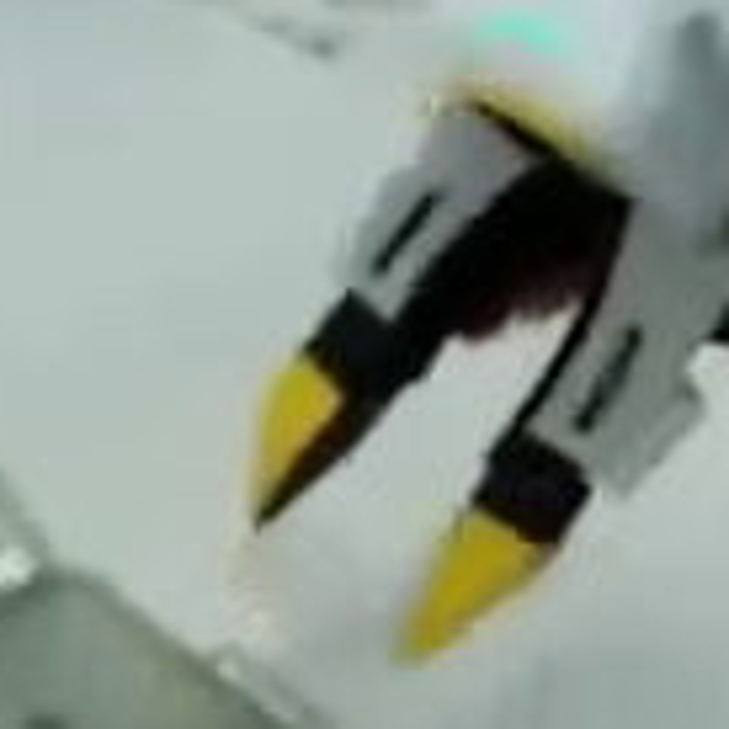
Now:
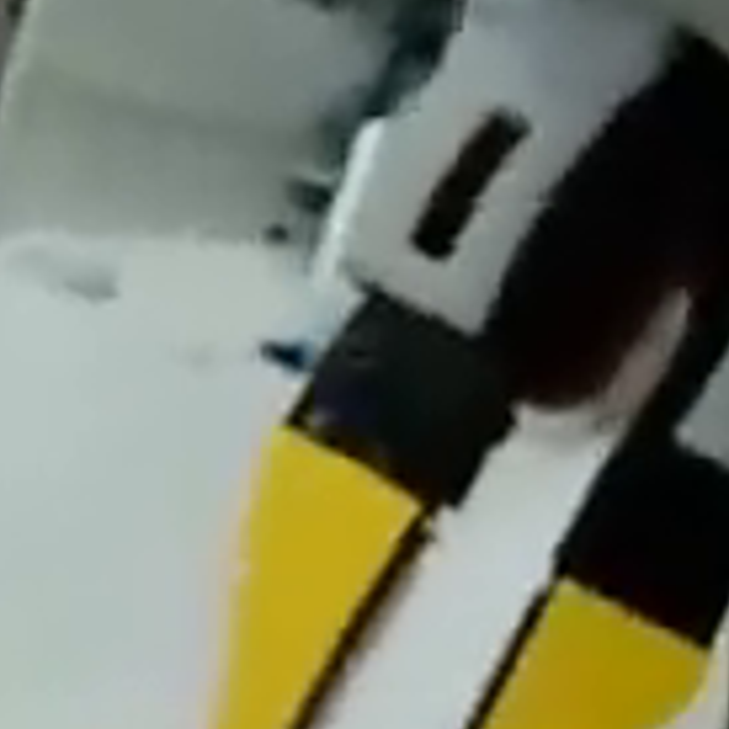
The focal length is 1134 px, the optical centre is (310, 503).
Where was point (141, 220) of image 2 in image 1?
out of view
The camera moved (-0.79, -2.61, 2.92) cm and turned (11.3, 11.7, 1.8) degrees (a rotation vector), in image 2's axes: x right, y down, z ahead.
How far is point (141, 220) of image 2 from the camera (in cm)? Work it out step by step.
Same point in image 1: out of view, so can't triangulate
Estimated depth ≈ 138.8 cm
